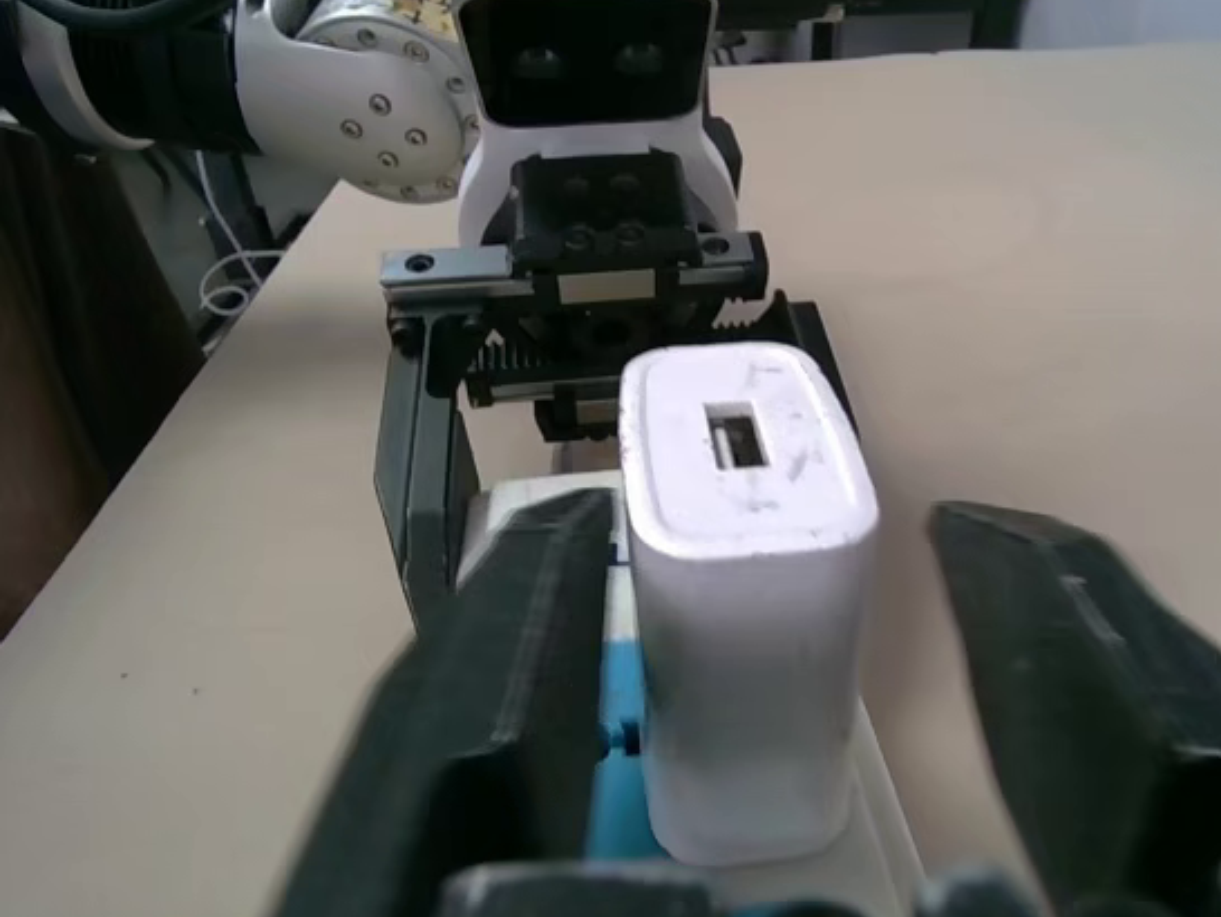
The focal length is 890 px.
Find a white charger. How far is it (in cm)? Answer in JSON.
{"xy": [752, 515], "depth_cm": 8.1}
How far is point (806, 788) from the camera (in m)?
0.10
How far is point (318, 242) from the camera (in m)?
0.40
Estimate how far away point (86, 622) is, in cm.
19.0
